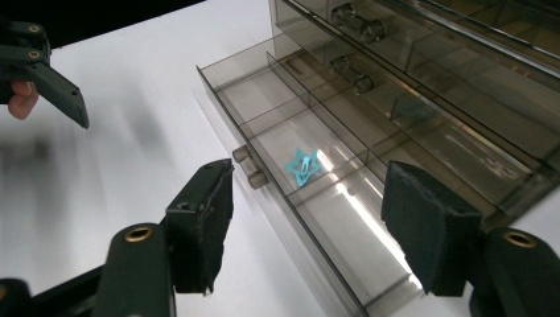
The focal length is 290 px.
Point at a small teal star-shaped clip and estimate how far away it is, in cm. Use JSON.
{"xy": [304, 167], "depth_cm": 20.8}
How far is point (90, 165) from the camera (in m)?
0.24
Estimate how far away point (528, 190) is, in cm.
11.8
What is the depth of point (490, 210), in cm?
14.2
